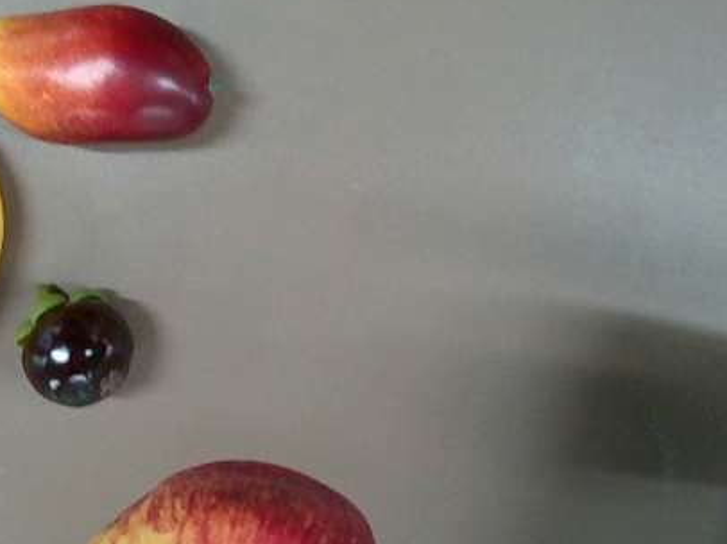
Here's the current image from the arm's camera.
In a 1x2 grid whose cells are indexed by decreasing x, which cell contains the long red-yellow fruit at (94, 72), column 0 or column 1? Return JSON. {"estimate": "column 1"}
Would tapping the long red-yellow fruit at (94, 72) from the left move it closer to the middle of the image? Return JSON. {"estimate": "yes"}
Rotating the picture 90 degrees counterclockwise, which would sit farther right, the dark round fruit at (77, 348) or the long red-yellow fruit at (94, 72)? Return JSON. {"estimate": "the dark round fruit"}
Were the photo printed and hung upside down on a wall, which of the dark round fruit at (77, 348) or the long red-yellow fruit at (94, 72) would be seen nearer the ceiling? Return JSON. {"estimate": "the dark round fruit"}
